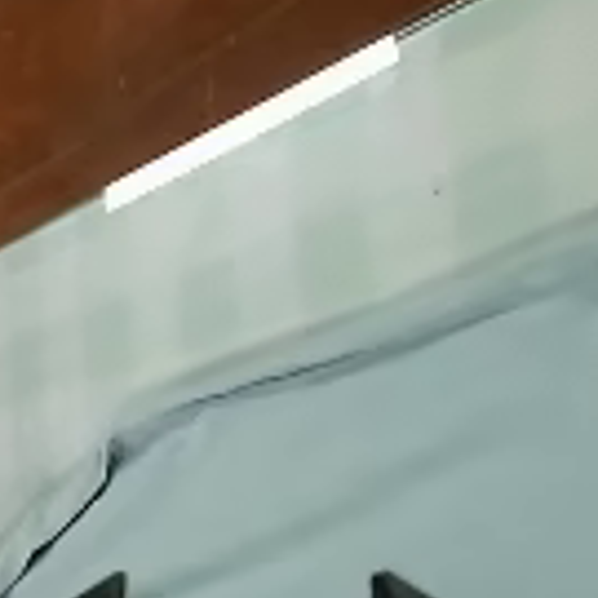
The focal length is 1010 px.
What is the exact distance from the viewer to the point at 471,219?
1.260ft

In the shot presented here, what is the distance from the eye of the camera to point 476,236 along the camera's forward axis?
382mm

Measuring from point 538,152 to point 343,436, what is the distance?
13.2cm

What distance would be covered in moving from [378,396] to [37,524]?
24.9 centimetres

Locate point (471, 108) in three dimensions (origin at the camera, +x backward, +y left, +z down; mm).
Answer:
(-391, -64, -70)

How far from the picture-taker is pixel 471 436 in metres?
0.371

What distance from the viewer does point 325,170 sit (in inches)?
17.24

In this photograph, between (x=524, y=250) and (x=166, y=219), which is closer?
(x=524, y=250)

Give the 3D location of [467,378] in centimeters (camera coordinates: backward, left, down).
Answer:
(-37.5, -6.2, 2.9)

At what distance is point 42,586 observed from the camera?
545 mm

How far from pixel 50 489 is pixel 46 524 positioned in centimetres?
2.0

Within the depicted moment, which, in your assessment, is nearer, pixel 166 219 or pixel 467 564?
pixel 467 564

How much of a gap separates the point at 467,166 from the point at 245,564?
0.194 metres

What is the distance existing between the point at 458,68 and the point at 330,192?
7.2 centimetres

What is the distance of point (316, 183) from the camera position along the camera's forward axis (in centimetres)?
44.0

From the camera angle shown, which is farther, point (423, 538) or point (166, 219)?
point (166, 219)

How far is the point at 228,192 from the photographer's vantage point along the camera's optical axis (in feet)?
1.568

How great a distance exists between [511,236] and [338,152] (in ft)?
0.310

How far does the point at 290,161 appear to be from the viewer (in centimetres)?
45.2

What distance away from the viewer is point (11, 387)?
590 mm

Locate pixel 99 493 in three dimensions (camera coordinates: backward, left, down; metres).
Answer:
(-0.523, 0.105, 0.102)
